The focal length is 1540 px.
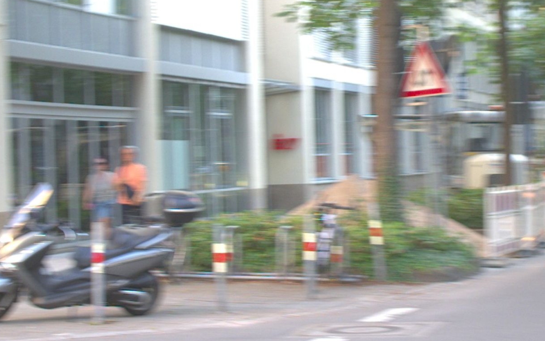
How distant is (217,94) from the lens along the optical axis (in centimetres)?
3221

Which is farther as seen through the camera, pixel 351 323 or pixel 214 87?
pixel 214 87

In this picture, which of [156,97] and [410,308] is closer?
[410,308]

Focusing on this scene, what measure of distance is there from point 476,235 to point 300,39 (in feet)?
49.0

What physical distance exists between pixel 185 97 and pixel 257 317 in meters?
18.8

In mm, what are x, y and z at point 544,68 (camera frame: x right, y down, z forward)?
(6507, -2424, 36958)

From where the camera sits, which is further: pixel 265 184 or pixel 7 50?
pixel 265 184

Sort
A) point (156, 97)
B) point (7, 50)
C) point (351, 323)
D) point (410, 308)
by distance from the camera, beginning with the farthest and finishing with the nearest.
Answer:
point (156, 97), point (7, 50), point (410, 308), point (351, 323)

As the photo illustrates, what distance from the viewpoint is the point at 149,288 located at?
1580 centimetres

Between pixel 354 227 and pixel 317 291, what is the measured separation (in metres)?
1.17

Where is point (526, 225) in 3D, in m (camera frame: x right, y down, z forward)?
(3.86, 0.83, 23.48)

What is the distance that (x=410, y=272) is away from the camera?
19213 mm

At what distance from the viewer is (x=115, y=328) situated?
48.6ft

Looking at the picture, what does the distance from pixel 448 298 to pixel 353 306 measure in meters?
1.16

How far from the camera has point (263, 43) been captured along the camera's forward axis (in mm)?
34299

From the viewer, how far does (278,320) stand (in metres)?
15.4

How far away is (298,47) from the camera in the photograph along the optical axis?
3853 centimetres

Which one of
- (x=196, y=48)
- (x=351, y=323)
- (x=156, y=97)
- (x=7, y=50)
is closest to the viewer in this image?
(x=351, y=323)

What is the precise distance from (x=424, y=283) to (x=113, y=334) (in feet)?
18.0

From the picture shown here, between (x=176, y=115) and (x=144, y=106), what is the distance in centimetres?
151

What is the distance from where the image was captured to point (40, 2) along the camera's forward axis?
24029 mm

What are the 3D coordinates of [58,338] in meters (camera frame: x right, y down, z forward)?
(-1.98, 1.54, 14.24)

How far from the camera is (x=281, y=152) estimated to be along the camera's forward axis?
3868 centimetres
